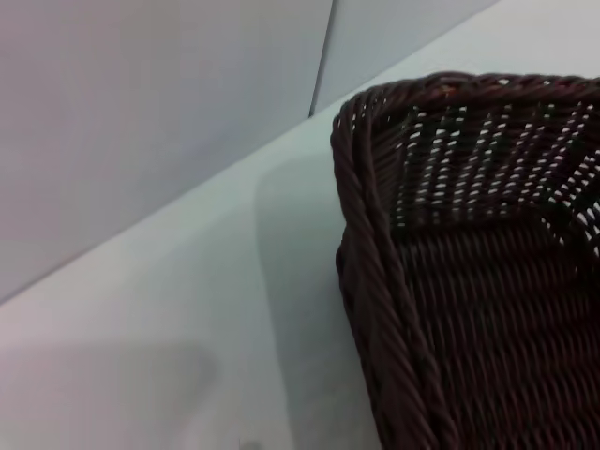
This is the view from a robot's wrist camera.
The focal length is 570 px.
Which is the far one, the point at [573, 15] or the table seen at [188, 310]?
The point at [573, 15]
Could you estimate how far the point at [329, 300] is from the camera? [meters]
0.392m
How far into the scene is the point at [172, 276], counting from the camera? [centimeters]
38.7cm
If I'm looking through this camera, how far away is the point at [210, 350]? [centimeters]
36.4cm
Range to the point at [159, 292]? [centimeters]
38.1cm
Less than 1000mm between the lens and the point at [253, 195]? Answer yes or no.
Yes
